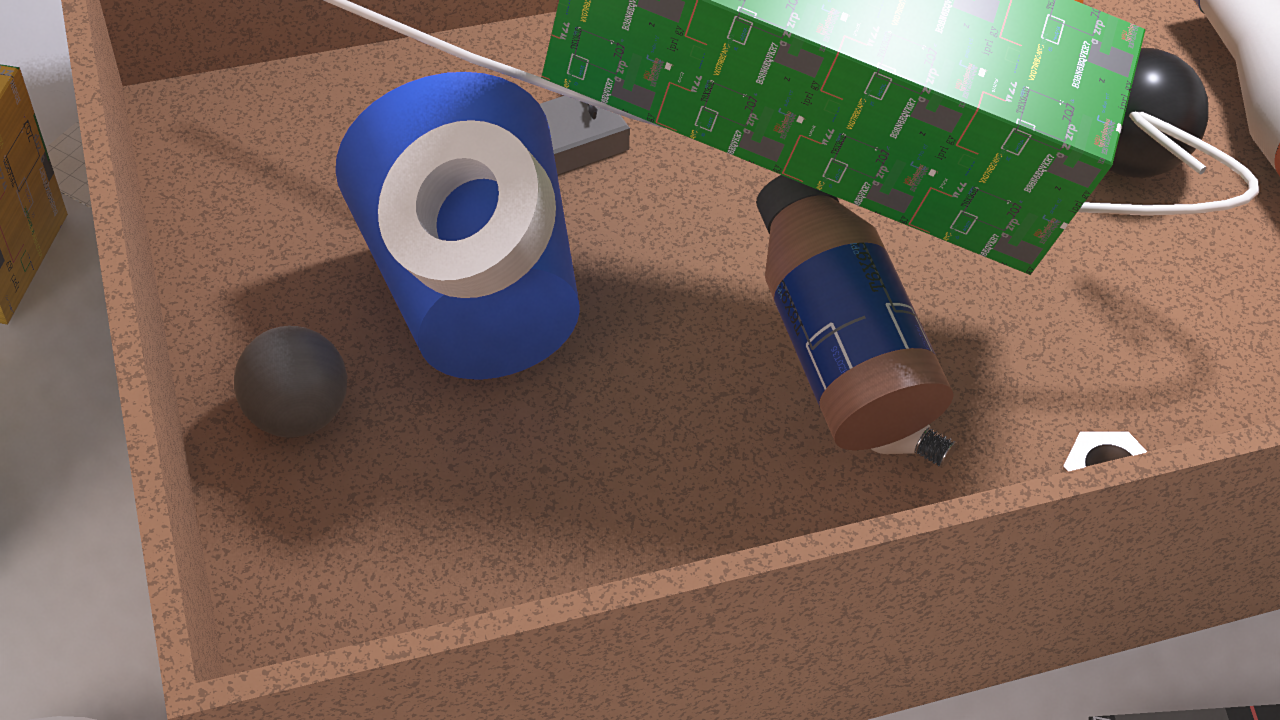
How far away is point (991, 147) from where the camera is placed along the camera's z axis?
1.980 feet

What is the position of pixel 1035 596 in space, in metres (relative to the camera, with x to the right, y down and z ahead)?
(0.131, 0.078, 0.578)

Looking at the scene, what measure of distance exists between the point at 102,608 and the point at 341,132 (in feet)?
0.830

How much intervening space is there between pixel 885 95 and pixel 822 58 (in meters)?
0.026

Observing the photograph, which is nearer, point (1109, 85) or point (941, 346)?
point (1109, 85)

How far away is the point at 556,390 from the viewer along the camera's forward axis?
27.49 inches

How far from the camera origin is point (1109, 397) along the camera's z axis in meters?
0.705

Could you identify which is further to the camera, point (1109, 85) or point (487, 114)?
point (487, 114)

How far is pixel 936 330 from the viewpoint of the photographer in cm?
72.4

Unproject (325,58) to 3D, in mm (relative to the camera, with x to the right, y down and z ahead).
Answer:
(-147, -141, 816)

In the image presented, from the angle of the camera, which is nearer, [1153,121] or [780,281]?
[780,281]

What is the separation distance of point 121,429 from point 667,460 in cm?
21.4

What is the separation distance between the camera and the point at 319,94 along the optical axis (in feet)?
2.628

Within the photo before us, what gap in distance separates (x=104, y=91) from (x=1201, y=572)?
0.434 metres

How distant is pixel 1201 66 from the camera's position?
0.832m

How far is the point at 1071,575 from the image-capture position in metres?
0.574

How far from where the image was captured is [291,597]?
2.084 feet
